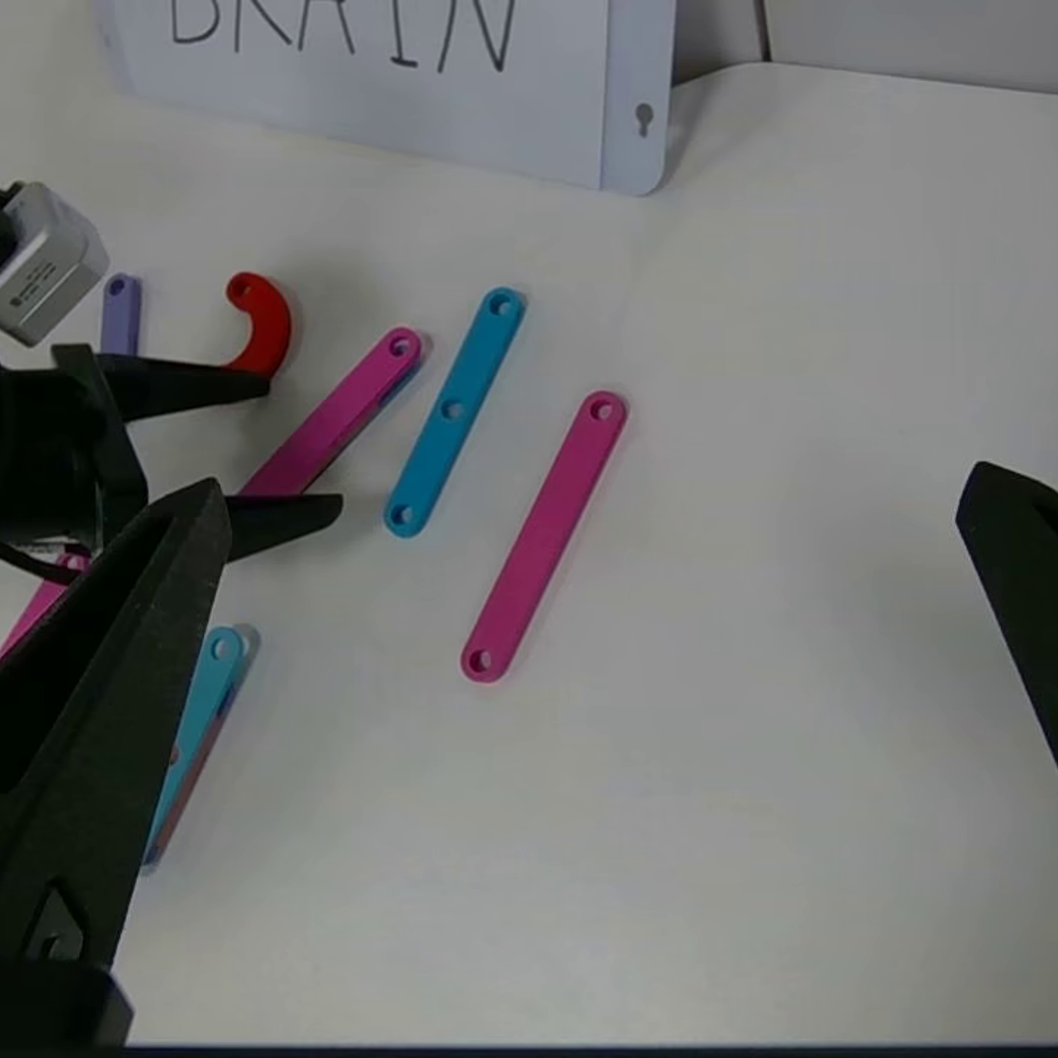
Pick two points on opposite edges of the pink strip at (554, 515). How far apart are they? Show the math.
Actual size ≈ 13.1 cm
Edges: (475, 681), (613, 392)
Size in the image = √((613 − 475)² + (681 − 392)²) = 320 px
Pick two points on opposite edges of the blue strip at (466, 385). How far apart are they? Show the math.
Actual size ≈ 12.0 cm
Edges: (396, 533), (512, 291)
Size in the image = √((512 − 396)² + (533 − 291)²) = 268 px
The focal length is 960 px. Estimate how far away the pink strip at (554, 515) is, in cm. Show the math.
Depth = focal length × actual size / size in the image = 960 × 13.1 / 320 = 39.3 cm
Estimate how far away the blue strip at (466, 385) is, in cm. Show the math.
Depth = focal length × actual size / size in the image = 960 × 12.0 / 268 = 43.0 cm
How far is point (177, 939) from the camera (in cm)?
40.4
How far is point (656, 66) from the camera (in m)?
0.383
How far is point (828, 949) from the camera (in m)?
0.321
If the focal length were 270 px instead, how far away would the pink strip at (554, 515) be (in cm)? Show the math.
Depth = focal length × actual size / size in the image = 270 × 13.1 / 320 = 11.1 cm
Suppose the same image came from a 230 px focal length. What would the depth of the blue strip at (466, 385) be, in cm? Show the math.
Depth = focal length × actual size / size in the image = 230 × 12.0 / 268 = 10.3 cm
